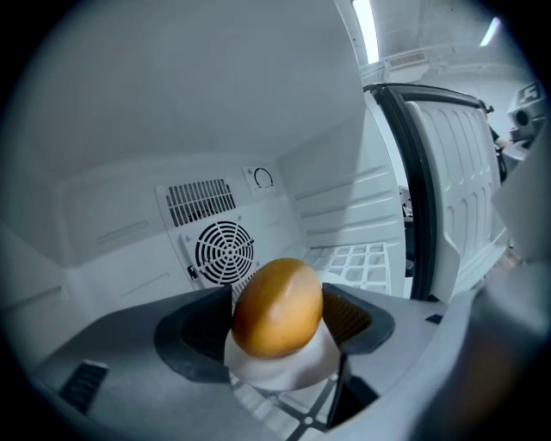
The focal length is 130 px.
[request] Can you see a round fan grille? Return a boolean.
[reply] true
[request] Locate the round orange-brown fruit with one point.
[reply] (278, 307)
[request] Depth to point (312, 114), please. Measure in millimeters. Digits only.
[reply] 144
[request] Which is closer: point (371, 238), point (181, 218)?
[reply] point (181, 218)
